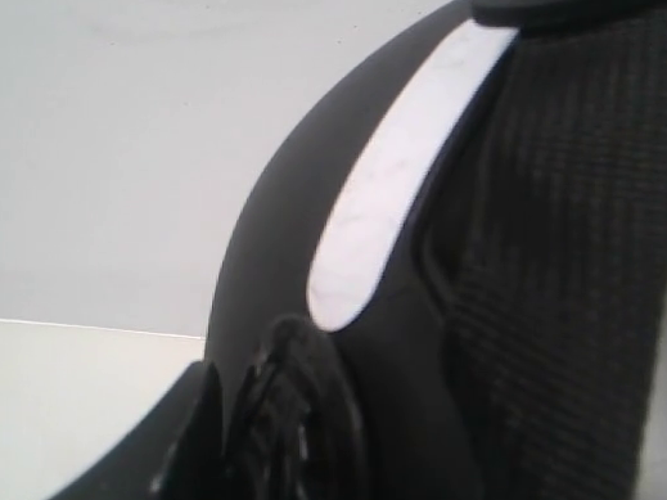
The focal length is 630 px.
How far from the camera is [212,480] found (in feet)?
0.332

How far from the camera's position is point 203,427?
9.5 centimetres

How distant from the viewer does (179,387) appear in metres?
0.103

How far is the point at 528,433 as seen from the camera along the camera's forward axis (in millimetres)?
61

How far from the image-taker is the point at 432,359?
0.074 meters

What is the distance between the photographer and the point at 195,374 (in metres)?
0.108
